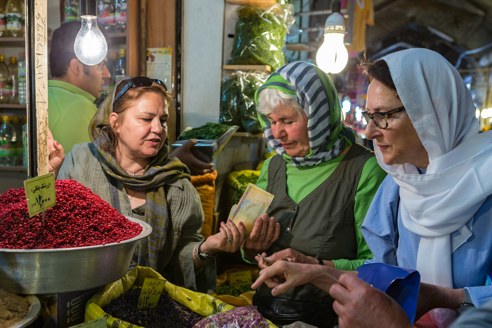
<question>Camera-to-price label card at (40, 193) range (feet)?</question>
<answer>3.9</answer>
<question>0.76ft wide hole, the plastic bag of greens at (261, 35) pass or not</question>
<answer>No</answer>
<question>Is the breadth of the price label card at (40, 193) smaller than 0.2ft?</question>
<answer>No</answer>
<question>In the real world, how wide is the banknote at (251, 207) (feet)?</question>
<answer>0.3</answer>
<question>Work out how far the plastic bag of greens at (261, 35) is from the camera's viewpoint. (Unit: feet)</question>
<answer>8.7</answer>
